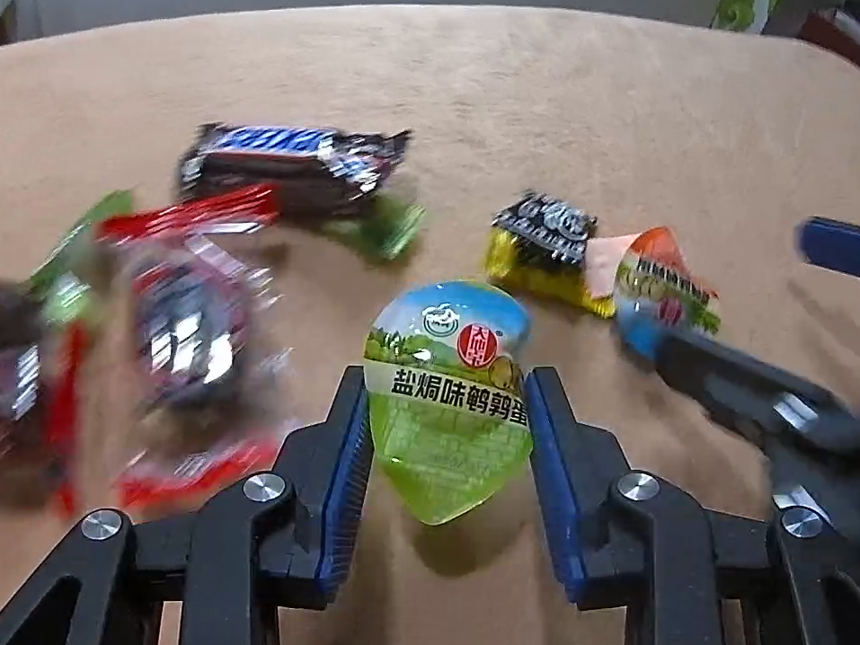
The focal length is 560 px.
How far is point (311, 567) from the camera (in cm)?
6.6
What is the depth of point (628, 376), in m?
0.16
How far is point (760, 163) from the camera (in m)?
0.25
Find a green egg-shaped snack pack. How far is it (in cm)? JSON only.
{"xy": [439, 358], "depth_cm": 10.7}
